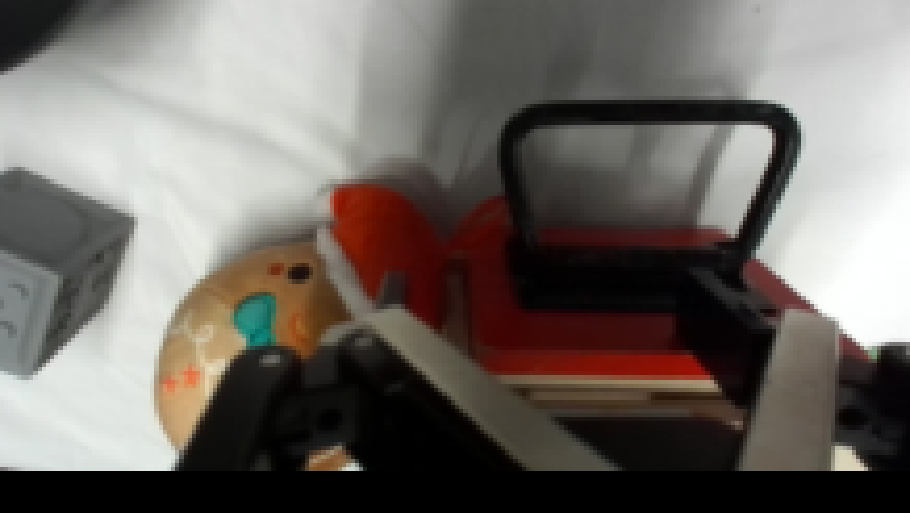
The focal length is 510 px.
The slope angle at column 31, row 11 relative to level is 55°.
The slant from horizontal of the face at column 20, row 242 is 87°.
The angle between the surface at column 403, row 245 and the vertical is 32°.
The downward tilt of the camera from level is 63°.
